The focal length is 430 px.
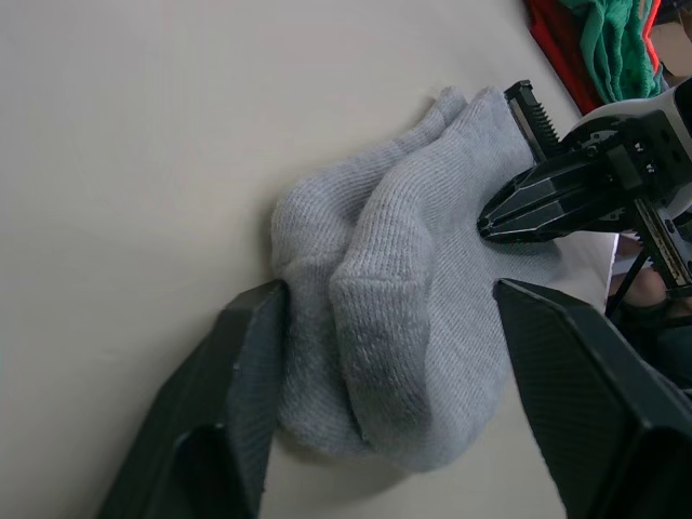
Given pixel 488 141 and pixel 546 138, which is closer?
pixel 488 141

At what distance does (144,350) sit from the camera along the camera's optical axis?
82 millimetres

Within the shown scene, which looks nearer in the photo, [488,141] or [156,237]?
[156,237]

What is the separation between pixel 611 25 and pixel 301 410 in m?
0.425

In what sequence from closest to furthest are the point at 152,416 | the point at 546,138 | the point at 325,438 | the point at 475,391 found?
the point at 152,416, the point at 325,438, the point at 475,391, the point at 546,138

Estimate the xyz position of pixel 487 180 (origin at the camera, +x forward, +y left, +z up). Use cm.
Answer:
(16.1, -5.4, 3.0)

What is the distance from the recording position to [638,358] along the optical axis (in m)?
0.064

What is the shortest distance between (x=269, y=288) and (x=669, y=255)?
0.603ft

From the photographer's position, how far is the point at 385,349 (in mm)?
81

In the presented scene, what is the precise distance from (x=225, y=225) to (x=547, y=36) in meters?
0.386

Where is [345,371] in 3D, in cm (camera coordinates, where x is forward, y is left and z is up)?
(8.4, 0.0, -2.2)

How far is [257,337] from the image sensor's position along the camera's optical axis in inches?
2.81

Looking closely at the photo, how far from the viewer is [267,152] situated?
0.115 m

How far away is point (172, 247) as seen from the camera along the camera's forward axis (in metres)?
0.091

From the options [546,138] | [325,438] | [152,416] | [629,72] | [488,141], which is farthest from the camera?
[629,72]

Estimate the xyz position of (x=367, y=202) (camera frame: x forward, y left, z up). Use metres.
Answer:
(0.102, -0.005, 0.013)

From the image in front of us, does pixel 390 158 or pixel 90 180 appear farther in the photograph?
pixel 390 158

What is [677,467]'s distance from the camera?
5.5 centimetres

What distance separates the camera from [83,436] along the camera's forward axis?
0.233 feet

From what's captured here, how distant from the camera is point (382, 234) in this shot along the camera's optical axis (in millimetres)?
90

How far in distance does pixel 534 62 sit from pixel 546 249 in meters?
0.230

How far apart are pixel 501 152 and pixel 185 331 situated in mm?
143
